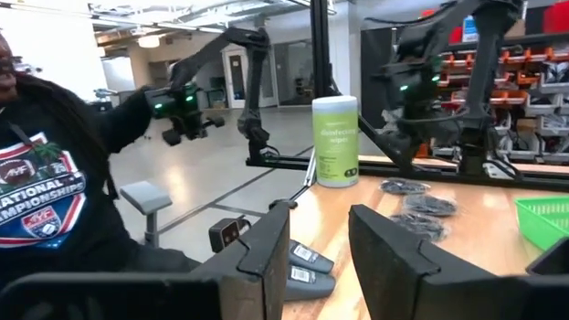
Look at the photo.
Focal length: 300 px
### Determine the distance from the spot at (44, 58) to the person @ (41, 181).
A) 5.7 m
B) 2.7 m
C) 11.8 m
D) 24.3 m
A

### Estimate how far from the lens the person @ (41, 181) is.
A) 0.5 m
B) 0.2 m
A

### Work out how much farther the spot at (44, 58) lies from the camera than the spot at (275, 182) does.
A) 3.5 m
B) 1.6 m
B

### So how far away from us is the spot at (338, 19) in this picture?
A) 3.3 m
B) 6.9 m
C) 4.8 m
C

### Estimate how far from the lens the spot at (565, 91) is.
A) 1.7 m
B) 1.1 m
A

### I need to know which is nearer the camera, the spot at (352, 36) or the spot at (558, 244).
A) the spot at (558, 244)
B) the spot at (352, 36)
A

